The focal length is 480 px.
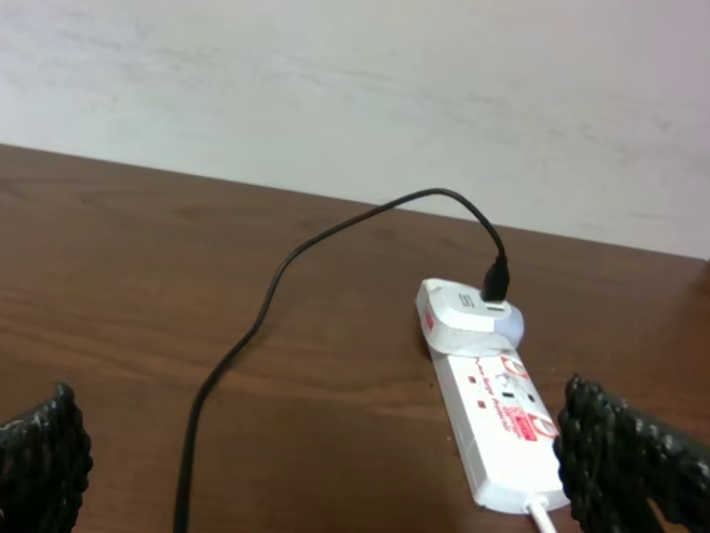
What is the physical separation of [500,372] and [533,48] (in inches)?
15.35

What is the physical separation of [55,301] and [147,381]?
0.377ft

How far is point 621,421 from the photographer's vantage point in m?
0.081

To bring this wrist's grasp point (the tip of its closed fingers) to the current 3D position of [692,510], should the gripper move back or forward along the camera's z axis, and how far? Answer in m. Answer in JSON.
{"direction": "back", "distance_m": 0.029}

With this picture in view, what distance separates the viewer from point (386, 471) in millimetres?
286

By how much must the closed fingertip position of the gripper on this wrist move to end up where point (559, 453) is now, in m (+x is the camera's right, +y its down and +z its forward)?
(0.048, 0.002, 0.002)

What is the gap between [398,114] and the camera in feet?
1.878

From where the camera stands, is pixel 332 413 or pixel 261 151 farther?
pixel 261 151

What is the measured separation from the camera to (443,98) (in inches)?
22.36

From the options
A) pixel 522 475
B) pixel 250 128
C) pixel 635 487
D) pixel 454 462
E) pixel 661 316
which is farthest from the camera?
pixel 250 128

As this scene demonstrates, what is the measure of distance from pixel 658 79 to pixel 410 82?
11.18 inches

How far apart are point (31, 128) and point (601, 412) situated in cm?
66.6

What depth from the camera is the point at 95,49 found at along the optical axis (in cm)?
51.0

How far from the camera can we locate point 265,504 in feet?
0.824

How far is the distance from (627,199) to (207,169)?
54.1cm

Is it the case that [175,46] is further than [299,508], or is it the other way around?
[175,46]

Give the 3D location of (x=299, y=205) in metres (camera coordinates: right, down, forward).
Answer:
(-0.068, -0.074, 0.574)

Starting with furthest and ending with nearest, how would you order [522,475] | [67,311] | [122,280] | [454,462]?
1. [122,280]
2. [67,311]
3. [454,462]
4. [522,475]

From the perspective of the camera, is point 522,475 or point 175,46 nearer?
point 522,475

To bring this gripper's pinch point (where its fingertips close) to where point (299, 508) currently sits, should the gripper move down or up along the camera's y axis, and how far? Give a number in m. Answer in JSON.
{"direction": "down", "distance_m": 0.095}

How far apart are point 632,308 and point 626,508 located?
0.494 metres

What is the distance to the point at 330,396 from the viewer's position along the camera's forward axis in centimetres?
32.7

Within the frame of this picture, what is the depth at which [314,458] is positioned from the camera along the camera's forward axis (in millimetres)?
282

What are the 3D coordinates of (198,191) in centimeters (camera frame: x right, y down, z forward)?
(-18.6, -8.9, 55.5)

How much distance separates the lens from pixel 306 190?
612mm

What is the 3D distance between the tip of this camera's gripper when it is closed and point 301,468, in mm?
199

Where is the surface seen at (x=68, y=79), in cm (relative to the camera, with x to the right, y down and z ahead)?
(-33.1, -21.7, 52.4)
